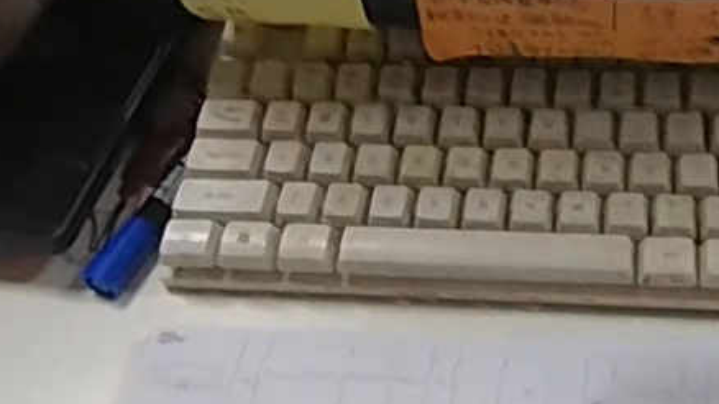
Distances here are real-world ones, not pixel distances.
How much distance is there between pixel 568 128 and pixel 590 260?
59mm

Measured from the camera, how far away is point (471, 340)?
1.190 ft

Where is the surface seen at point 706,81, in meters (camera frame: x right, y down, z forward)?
(0.146, -0.051, 0.381)

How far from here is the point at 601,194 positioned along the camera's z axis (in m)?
0.369

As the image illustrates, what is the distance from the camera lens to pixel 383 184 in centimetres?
39.1

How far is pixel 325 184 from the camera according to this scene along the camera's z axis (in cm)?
39.7

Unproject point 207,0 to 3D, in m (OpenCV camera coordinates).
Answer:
(-0.059, -0.081, 0.395)

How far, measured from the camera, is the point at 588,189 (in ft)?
1.217

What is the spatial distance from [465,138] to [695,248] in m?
0.105

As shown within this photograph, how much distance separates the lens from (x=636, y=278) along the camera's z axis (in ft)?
1.158

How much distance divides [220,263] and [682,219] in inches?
7.19

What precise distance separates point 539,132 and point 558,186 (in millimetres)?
27

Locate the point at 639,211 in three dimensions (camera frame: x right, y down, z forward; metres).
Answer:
(0.110, 0.004, 0.361)

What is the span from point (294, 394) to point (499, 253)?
0.300ft

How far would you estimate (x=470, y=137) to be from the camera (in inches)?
15.42

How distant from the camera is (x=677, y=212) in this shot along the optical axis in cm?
35.8

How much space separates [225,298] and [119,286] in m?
0.044

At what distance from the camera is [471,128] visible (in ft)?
1.291
